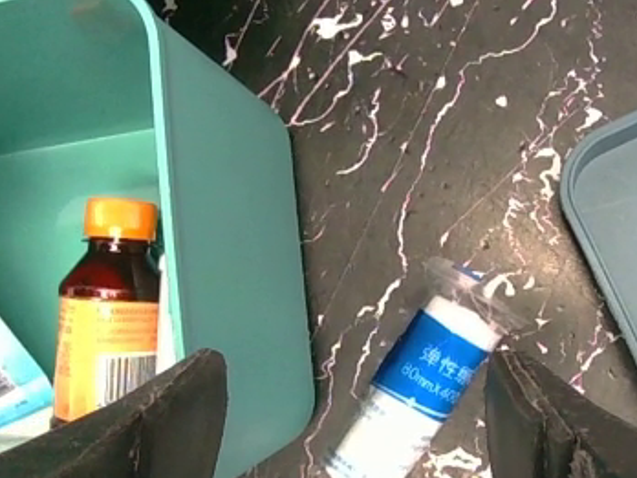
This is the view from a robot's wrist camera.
Say the depth of the spot at pixel (127, 207).
Approx. 301 mm.
Depth estimate for the spot at pixel (35, 270), please.
Approx. 351 mm.
Find the distance between the spot at pixel (460, 178) and the camera.
Approx. 297 mm.
Could you estimate how far the spot at pixel (416, 143) is from the camera?
Approx. 304 mm.
Let me know the depth of the spot at pixel (427, 79).
Approx. 304 mm.
I'd like the distance from the camera to the spot at pixel (313, 92).
Approx. 319 mm.
